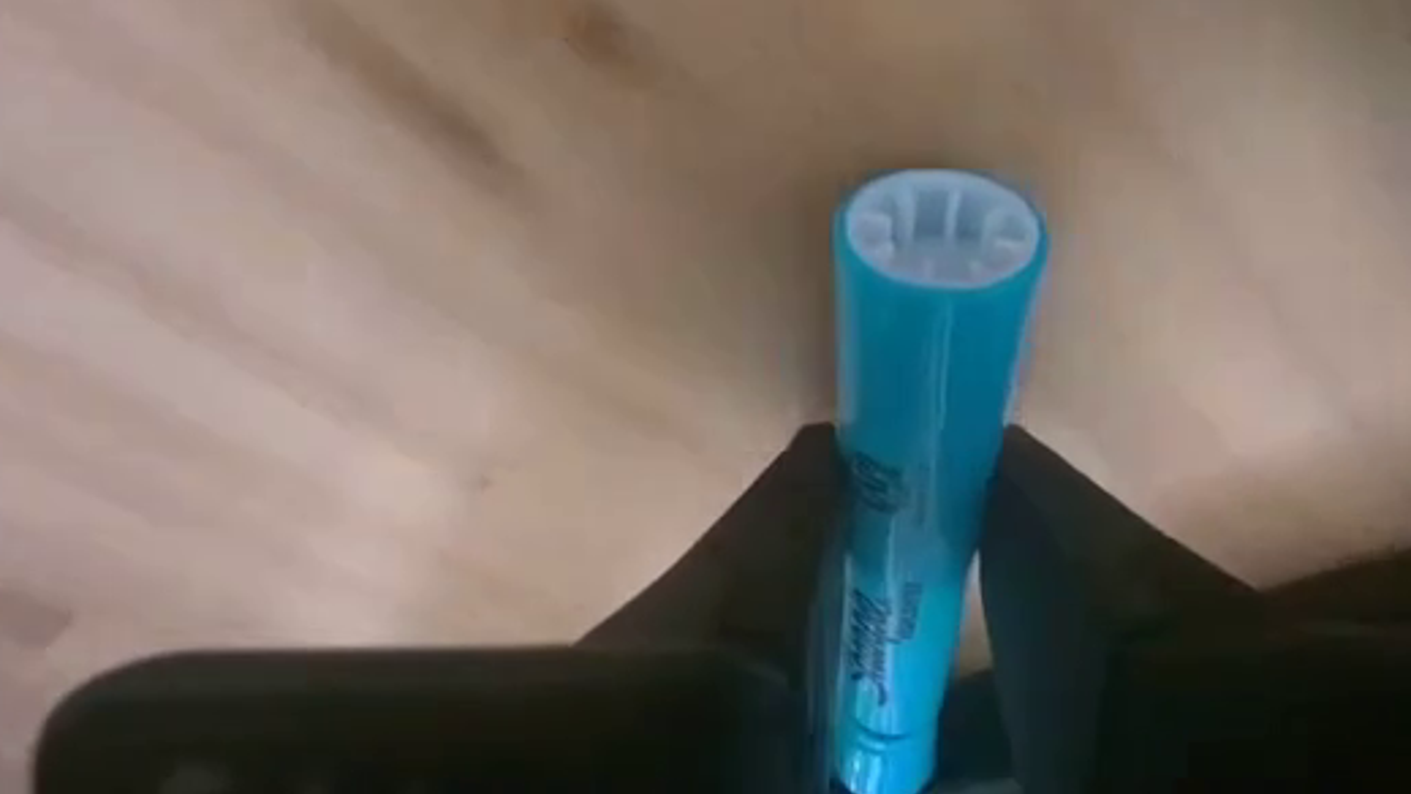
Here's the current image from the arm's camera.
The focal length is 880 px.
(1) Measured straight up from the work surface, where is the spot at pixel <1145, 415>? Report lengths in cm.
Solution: 0.0
